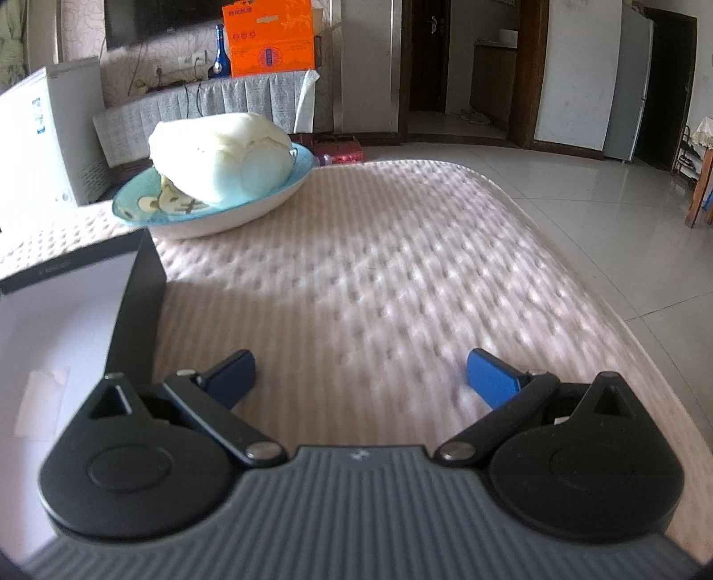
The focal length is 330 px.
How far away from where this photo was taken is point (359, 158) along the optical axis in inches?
64.47

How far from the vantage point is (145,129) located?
128.1cm

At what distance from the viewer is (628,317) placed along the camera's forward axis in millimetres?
869

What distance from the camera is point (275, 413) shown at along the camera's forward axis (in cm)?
13.4

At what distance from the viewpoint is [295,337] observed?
17.0 cm

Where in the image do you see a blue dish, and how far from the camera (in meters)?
(285, 188), 0.245 meters

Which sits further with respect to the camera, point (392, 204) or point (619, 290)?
point (619, 290)

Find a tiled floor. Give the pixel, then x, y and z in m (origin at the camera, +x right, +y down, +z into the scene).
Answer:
(601, 214), at (1.302, -0.324, 1.437)

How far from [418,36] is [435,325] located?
3.188m

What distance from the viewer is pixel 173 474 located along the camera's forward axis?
43mm

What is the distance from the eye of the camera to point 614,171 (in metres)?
2.051

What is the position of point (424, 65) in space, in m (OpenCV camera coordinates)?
(0.584, -1.946, 2.609)

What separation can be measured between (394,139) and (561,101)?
1324 millimetres

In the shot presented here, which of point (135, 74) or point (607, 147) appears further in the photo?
point (607, 147)

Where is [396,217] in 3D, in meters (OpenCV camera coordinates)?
(0.028, -0.047, 0.268)

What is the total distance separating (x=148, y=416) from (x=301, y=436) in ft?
0.262

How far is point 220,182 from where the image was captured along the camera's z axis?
22.9 centimetres

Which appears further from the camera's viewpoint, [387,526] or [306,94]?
[306,94]

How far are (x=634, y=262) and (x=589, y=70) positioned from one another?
5.329 ft

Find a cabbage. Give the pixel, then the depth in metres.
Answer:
[222, 156], 0.222 metres
